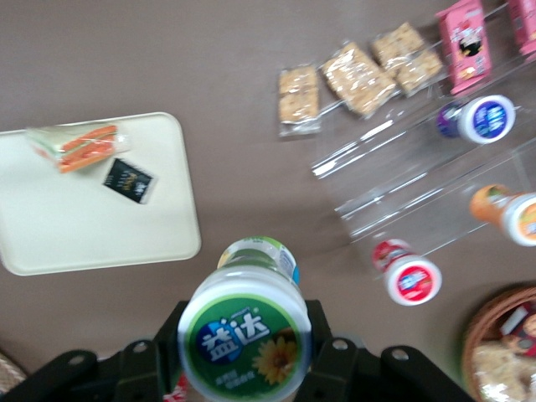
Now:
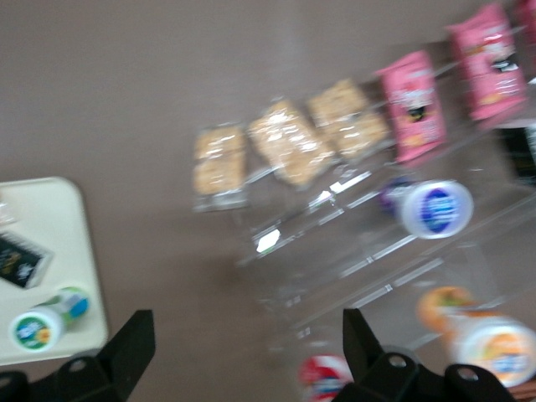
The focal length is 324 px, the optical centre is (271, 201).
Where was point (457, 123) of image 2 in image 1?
[502, 61]
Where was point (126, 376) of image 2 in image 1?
on the gripper
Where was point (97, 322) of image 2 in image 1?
[193, 233]
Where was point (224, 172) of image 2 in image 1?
[303, 104]
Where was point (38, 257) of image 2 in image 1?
[150, 177]
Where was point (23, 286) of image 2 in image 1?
[138, 201]
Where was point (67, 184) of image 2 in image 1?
[169, 118]
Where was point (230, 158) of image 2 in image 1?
[307, 92]
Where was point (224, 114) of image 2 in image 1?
[299, 56]
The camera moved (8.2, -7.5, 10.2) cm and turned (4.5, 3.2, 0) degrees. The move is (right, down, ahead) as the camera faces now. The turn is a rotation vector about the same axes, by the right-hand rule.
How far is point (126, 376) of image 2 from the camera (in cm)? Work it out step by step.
Match in image 1: it moves with the camera, so can't triangulate
Depth ≈ 11.1 cm
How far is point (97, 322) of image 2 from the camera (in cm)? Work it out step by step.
Match in image 1: (193, 233)
Lens distortion: small
With the camera's turn undone = (193, 233) rotated by (-4.5, -3.2, 0) degrees = (173, 260)
Shift in x = 173 - 97 = 76 px
Pixels from centre = 173 - 271 = -98 px
Depth = (focal length * move right - pixels from centre * move ahead) / shift = (324 * 8.2 - (-98) * 10.2) / 76 = (2656.8 - (-999.6)) / 76 = 3656.4 / 76 = 48.1 cm
